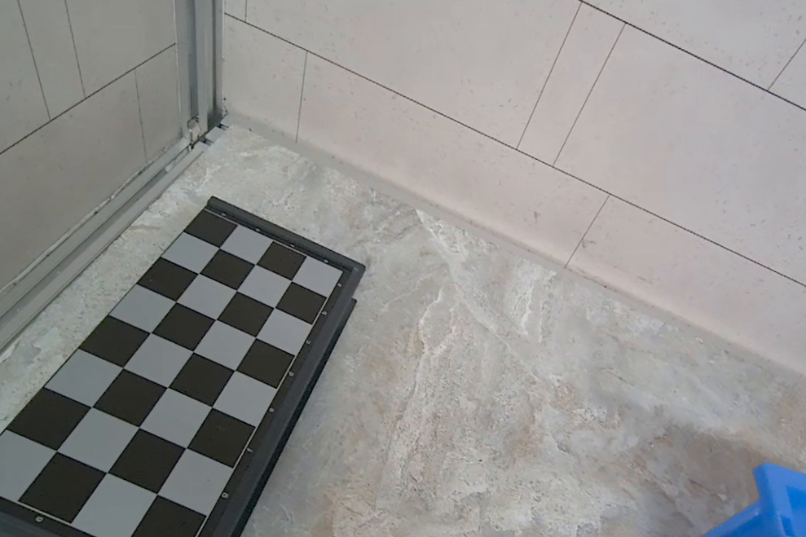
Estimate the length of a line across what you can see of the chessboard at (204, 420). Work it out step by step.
Physical size ≈ 12.2 cm
Edges: (72, 354), (277, 456)
Apparent size = √((277 − 72)² + (456 − 354)²) = 229 px
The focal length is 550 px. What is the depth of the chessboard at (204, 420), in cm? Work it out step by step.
Distance from the camera = focal length × physical size ÷ apparent size = 550 × 12.2 ÷ 229 = 29.3 cm
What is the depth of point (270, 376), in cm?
32.5
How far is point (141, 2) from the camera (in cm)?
42.3
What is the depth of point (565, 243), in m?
0.536
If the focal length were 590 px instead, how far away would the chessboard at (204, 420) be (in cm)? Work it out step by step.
Distance from the camera = focal length × physical size ÷ apparent size = 590 × 12.2 ÷ 229 = 31.4 cm
